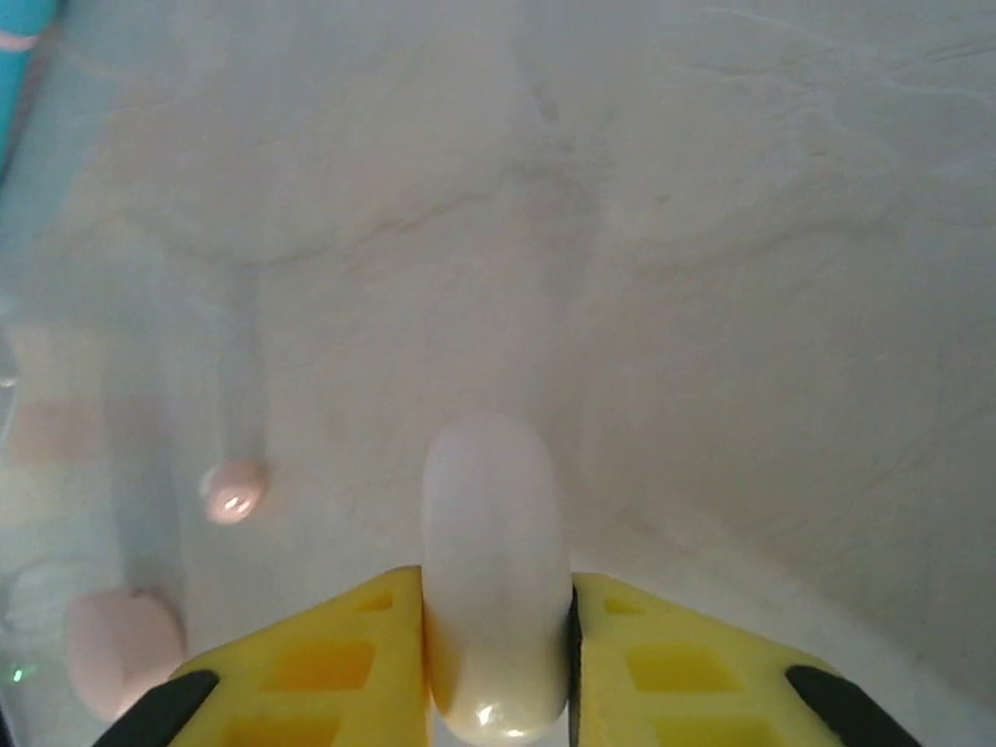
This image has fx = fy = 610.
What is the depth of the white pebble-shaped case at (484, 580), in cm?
7.8
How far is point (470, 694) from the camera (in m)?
0.075
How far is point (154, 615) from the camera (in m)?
0.232
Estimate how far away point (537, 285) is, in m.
0.131
